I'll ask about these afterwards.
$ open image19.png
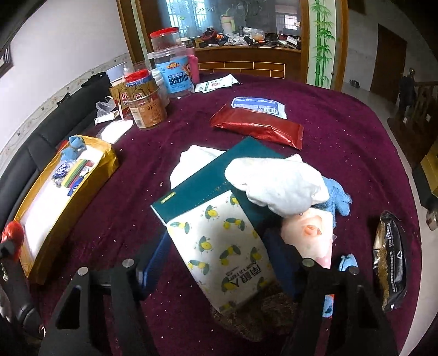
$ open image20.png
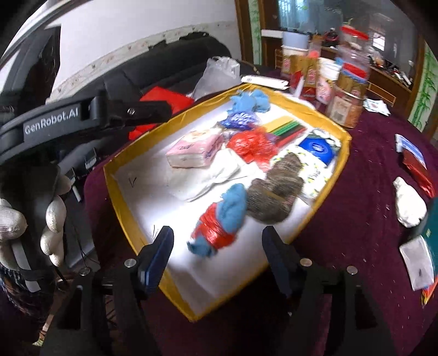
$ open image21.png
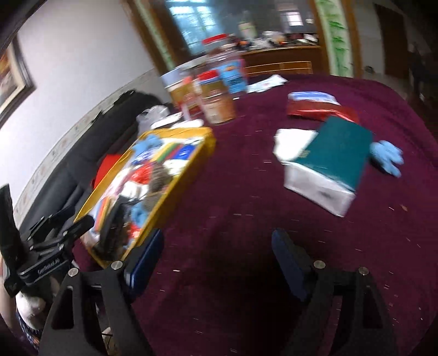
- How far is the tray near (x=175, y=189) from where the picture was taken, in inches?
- 10.3 inches.
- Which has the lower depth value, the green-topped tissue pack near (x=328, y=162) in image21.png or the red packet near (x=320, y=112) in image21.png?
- The green-topped tissue pack.
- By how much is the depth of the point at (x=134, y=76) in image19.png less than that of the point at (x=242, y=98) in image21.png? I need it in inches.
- 8.9 inches.
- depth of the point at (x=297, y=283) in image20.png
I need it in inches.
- 2.5 inches.
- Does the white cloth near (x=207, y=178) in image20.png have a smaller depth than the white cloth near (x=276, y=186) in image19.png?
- No.
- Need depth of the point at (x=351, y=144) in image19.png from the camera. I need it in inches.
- 10.1 inches.
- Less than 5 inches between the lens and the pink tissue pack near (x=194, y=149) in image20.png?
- No.
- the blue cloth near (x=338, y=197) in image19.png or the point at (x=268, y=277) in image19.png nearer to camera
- The point at (x=268, y=277) in image19.png.
